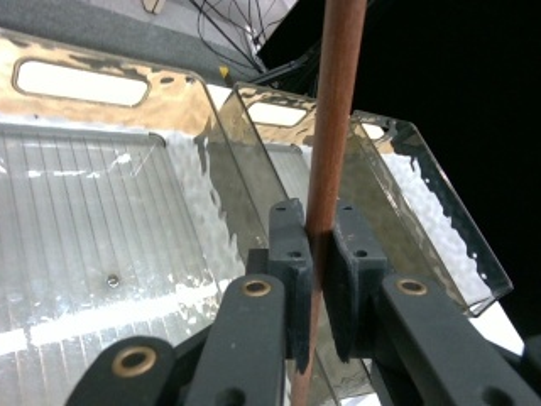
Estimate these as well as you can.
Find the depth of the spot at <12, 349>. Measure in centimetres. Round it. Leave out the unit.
20

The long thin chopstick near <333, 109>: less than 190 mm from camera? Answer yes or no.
yes

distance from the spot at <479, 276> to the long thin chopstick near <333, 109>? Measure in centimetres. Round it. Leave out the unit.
49

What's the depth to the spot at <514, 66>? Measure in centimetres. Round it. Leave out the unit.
108

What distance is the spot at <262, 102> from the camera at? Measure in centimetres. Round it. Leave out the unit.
36

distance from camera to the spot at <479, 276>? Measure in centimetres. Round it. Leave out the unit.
47

